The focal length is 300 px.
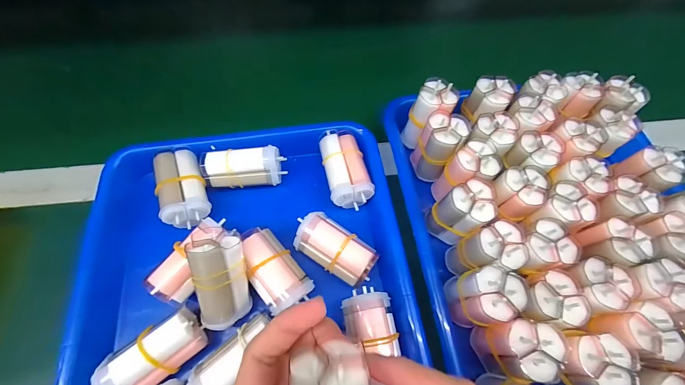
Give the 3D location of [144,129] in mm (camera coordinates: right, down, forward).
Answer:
(-448, -142, 682)

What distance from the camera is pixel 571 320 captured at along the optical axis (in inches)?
7.46

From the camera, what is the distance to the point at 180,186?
0.821 feet

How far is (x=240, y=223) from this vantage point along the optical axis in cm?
27.1

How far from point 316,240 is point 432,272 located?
0.307 ft

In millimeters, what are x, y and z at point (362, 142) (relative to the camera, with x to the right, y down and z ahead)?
(19, -48, 286)

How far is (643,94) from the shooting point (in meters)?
0.268

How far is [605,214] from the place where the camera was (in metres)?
0.221

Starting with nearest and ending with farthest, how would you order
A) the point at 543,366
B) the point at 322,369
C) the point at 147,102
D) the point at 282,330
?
1. the point at 322,369
2. the point at 282,330
3. the point at 543,366
4. the point at 147,102

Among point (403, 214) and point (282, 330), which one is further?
point (403, 214)

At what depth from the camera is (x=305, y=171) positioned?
0.305 metres

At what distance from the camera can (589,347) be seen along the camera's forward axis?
0.184m

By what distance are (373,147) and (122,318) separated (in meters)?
0.251

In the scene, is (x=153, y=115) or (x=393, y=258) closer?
(x=393, y=258)

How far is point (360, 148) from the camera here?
28.6 cm

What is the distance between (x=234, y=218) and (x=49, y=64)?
23.35 inches

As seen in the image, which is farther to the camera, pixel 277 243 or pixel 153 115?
pixel 153 115

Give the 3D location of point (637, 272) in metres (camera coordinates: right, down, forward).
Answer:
(0.197, 0.053, 0.201)

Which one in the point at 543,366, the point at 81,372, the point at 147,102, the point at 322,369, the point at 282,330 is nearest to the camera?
the point at 322,369

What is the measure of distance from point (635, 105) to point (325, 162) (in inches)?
11.00

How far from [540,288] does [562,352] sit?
0.123 feet

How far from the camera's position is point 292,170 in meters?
0.303

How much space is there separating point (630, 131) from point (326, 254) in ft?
0.892
